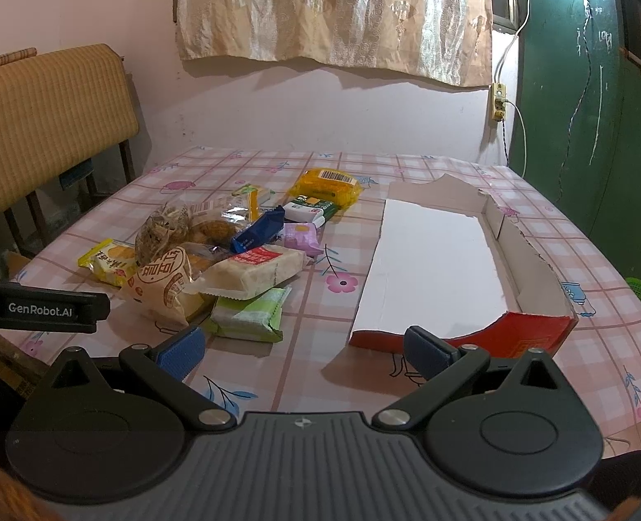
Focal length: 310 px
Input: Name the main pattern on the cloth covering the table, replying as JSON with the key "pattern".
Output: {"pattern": "checked, with printed flowers"}
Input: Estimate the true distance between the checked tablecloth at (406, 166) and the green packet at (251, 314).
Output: 18.9 inches
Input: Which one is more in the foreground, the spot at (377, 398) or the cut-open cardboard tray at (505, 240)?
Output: the spot at (377, 398)
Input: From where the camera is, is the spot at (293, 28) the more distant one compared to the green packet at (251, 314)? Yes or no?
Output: yes
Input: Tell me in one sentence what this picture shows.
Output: A black gripper faces a table where a pile of small packaged items sits beside an open cardboard box, with a chair, a curtain and a green door behind.
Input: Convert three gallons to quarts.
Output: 12 quarts
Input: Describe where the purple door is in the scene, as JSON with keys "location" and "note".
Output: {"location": "at the right, behind the table", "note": "the door is green, not purple"}
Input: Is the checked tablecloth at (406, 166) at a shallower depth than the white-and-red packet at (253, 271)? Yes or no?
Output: no
